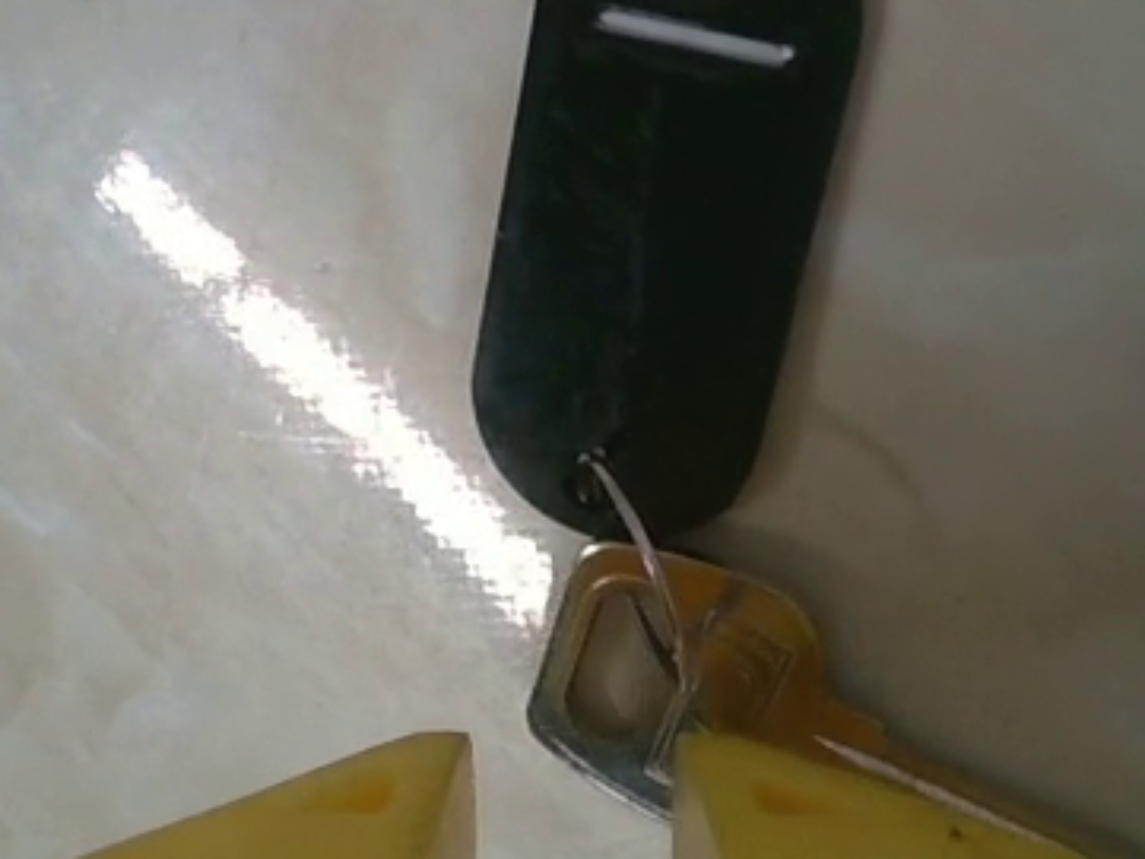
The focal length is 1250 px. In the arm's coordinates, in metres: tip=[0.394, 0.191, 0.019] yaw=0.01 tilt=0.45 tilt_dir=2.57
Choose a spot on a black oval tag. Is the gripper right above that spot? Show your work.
Black oval tag: pixel (670, 232)
Spot straight below the gripper: (607, 751)
Error right in the picture ≈ 0.005 m
Error up in the picture ≈ 0.042 m
Picture right, in the arm's axes = (cos(yaw), sin(yaw)) = (cos(0.01), sin(0.01)) = (1.000, 0.010)
Picture up, in the arm's axes = (-sin(yaw), cos(yaw)) = (-0.010, 1.000)
Move = error right · picture right + error up · picture up = 0.005 · (1.000, 0.010) + 0.042 · (-0.010, 1.000) = (0.005, 0.042) m
New position = tip + move = (0.394, 0.191) + (0.005, 0.042) = (0.399, 0.233) m
Distance to move = √(0.005² + 0.042²) = 0.042 m
Lined up (within 0.02 m)? 0.042 ≥ 0.02, so no
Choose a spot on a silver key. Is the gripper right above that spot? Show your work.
Silver key: pixel (648, 698)
Spot straight below the gripper: (607, 751)
Error right in the picture ≈ 0.004 m
Error up in the picture ≈ 0.005 m
Picture right, in the arm's axes = (cos(yaw), sin(yaw)) = (cos(0.01), sin(0.01)) = (1.000, 0.010)
Picture up, in the arm's axes = (-sin(yaw), cos(yaw)) = (-0.010, 1.000)
Move = error right · picture right + error up · picture up = 0.004 · (1.000, 0.010) + 0.005 · (-0.010, 1.000) = (0.004, 0.005) m
New position = tip + move = (0.394, 0.191) + (0.004, 0.005) = (0.398, 0.196) m
Distance to move = √(0.004² + 0.005²) = 0.006 m
Lined up (within 0.02 m)? 0.006 < 0.02, so yes
